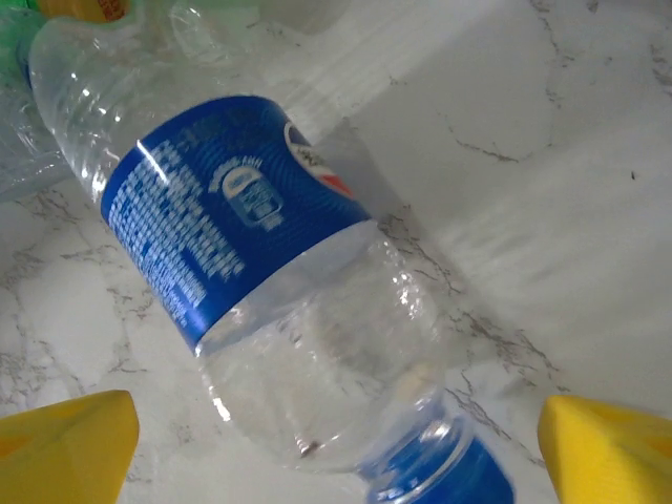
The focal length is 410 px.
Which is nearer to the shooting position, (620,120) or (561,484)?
(561,484)

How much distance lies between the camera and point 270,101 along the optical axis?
105 millimetres

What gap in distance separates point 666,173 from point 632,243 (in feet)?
0.067

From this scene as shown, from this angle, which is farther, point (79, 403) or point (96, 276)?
point (96, 276)

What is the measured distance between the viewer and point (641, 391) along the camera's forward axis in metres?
0.109

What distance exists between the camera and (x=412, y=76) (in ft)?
0.434

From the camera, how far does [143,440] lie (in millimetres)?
153

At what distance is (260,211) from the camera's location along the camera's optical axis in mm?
86

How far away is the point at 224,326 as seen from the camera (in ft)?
0.272

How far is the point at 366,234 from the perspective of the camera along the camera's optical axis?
0.093 metres

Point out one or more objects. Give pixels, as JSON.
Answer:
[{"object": "clear blue-labelled bottle", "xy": [263, 273]}]

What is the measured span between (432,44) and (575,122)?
0.050 m

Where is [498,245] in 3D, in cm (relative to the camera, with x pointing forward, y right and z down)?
(12.1, 4.8, -0.3)

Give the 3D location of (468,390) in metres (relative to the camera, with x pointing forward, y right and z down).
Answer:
(0.121, 0.039, 0.040)

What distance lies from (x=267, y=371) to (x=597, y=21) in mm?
132

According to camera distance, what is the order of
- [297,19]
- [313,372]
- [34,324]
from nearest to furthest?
[313,372], [297,19], [34,324]

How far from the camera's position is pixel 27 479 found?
0.206 ft

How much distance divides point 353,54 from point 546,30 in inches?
2.33
